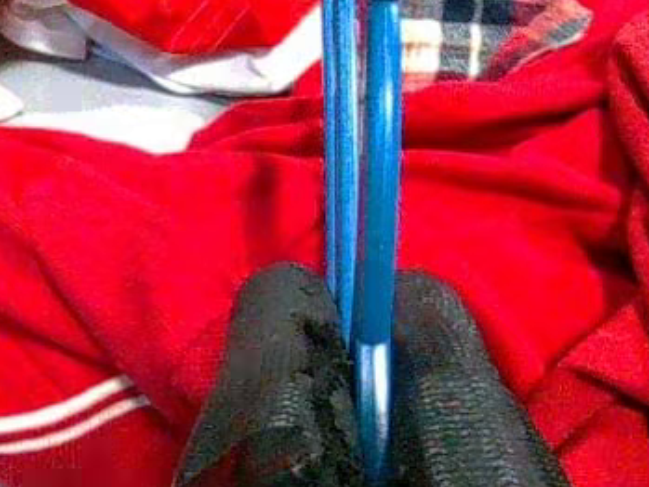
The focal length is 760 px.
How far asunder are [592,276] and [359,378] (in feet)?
0.369

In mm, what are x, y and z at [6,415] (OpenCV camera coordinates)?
(-63, 34, 147)

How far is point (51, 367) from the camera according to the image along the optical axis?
0.505 ft

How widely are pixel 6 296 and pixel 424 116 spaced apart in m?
0.106

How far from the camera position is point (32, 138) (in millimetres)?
175

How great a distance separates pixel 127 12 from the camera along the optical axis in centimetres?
28.8

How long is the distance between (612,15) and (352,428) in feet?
0.647

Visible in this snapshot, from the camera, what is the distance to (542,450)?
66mm

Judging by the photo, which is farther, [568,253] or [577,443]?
[568,253]

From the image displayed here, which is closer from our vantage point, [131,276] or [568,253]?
[131,276]

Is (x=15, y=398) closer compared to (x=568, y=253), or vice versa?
(x=15, y=398)

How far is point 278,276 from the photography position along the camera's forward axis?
3.41 inches

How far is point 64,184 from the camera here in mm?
160

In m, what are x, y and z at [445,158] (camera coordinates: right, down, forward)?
(0.027, -0.019, 0.177)

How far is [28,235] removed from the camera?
153mm

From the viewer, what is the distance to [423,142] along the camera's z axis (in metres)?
0.191

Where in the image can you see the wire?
[350, 93]

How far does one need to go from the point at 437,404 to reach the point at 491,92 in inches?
5.68
